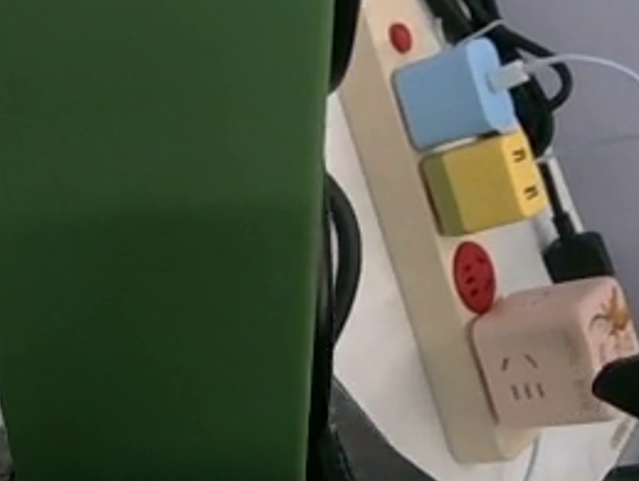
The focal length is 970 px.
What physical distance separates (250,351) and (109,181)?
0.072 ft

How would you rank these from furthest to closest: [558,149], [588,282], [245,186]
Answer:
[558,149], [588,282], [245,186]

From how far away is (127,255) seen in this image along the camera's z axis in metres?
0.079

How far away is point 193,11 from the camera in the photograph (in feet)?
0.224

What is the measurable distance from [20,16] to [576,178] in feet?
2.253

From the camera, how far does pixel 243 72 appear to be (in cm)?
7.2

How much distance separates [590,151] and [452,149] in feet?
0.900

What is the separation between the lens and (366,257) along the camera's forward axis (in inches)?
18.70

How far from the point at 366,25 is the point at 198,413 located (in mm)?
395

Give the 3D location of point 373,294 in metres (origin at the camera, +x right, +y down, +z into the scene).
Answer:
(0.026, 0.026, 0.475)

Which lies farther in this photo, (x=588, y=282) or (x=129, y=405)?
(x=588, y=282)

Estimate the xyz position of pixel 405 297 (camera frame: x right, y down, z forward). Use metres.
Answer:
(0.043, 0.029, 0.493)

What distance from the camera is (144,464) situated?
0.094m

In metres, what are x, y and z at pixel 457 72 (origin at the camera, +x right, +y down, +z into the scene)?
(0.063, -0.077, 0.445)

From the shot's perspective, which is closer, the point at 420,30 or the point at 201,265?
the point at 201,265

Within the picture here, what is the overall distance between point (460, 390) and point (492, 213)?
9.5cm

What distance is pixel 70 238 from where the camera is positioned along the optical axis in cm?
7.7

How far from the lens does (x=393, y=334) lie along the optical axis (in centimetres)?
48.2

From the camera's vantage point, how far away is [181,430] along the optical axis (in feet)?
0.302

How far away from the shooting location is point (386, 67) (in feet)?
1.534

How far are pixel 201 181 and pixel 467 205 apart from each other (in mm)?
392

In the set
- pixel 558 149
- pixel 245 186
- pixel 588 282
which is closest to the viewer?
pixel 245 186
